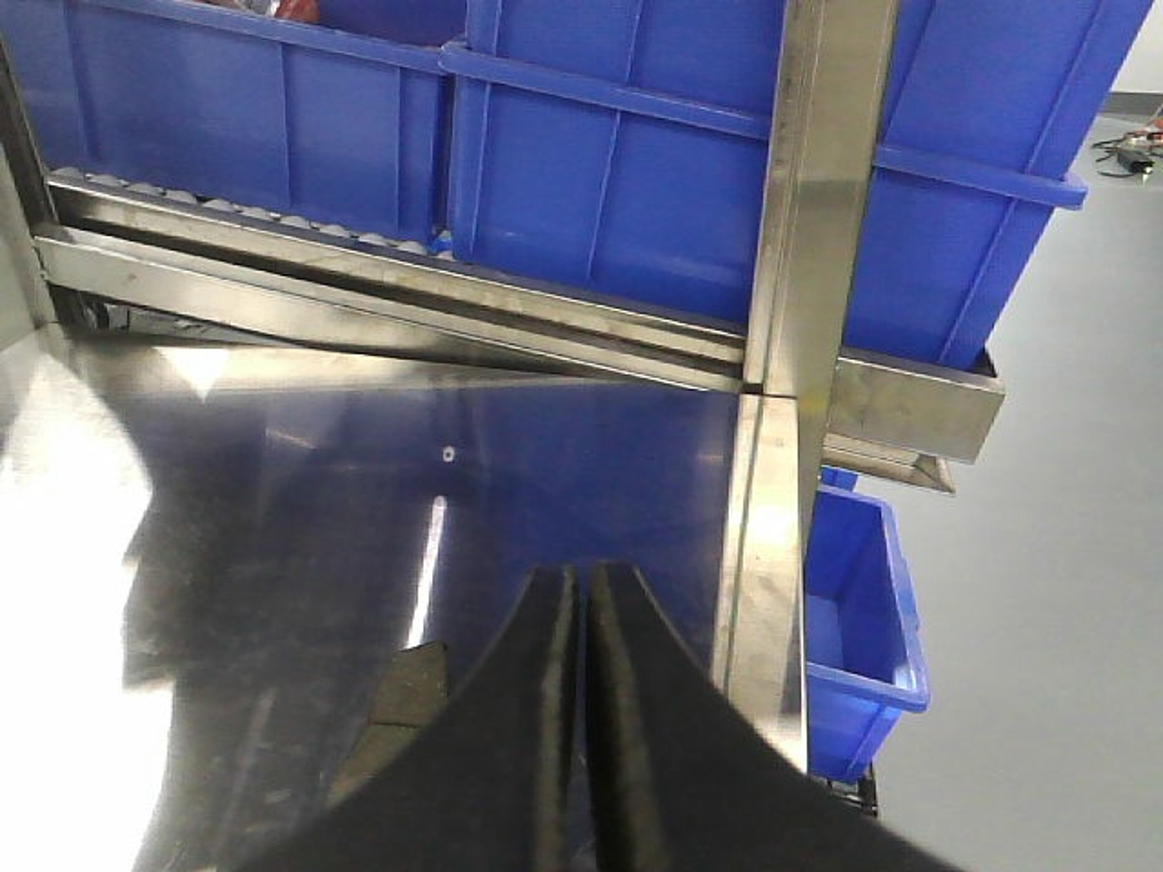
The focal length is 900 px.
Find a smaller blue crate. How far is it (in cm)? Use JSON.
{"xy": [862, 625], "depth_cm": 123.5}
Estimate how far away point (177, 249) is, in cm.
74.7
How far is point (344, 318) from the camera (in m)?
0.704
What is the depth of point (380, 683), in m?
0.425
